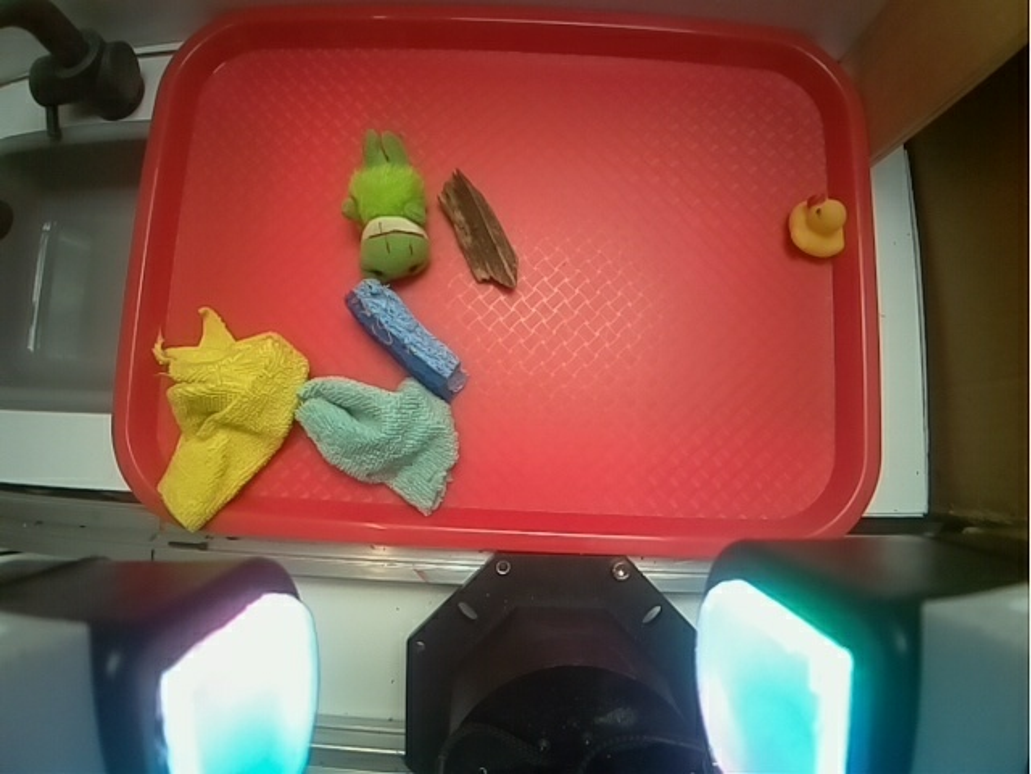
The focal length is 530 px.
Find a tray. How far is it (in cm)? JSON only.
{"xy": [677, 420], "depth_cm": 28.2}
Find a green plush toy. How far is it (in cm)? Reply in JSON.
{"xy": [384, 203], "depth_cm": 26.3}
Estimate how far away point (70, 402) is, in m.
0.300
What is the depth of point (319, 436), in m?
0.267
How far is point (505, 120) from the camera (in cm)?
29.6
